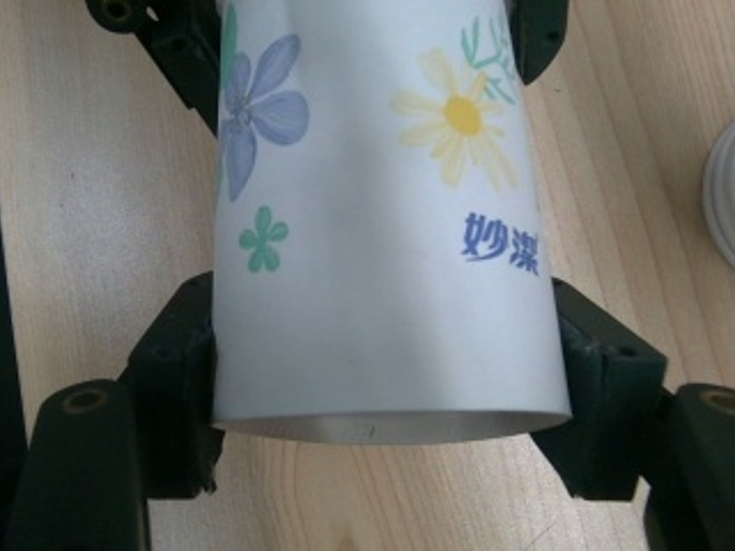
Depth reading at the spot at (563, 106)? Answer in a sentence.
The depth of the spot at (563, 106) is 7.1 in.
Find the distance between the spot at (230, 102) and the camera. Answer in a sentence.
The distance between the lens and the spot at (230, 102) is 2.9 in.
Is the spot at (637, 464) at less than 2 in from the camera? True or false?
false
